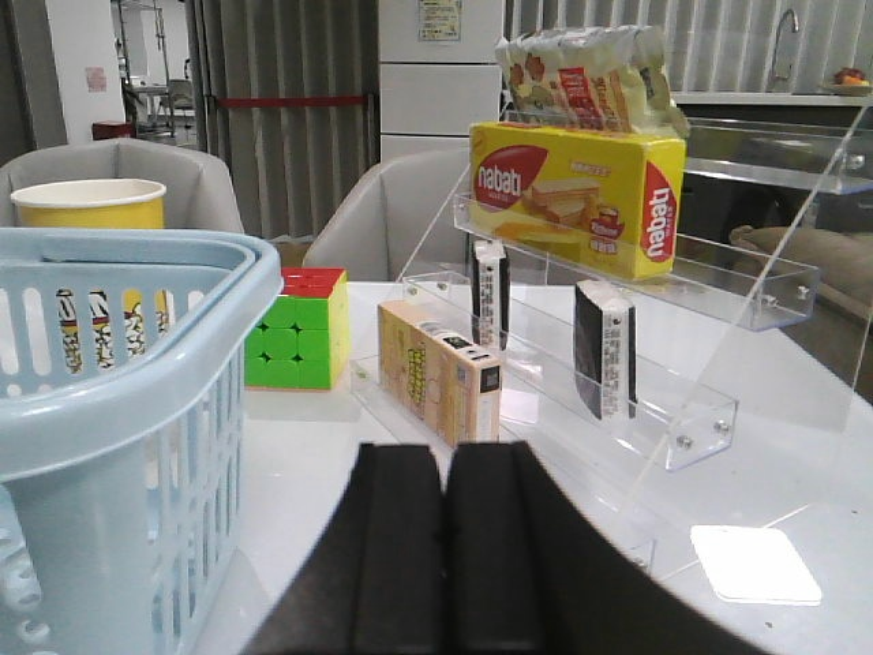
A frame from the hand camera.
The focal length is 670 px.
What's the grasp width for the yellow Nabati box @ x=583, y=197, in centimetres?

Approx. 9.3 centimetres

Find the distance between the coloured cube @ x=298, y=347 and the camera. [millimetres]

Approx. 597 millimetres

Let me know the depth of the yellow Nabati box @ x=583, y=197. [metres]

Approx. 0.468 metres

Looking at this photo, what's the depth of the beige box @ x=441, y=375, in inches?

Approx. 19.6 inches

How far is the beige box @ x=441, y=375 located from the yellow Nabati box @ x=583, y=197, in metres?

Approx. 0.164 metres

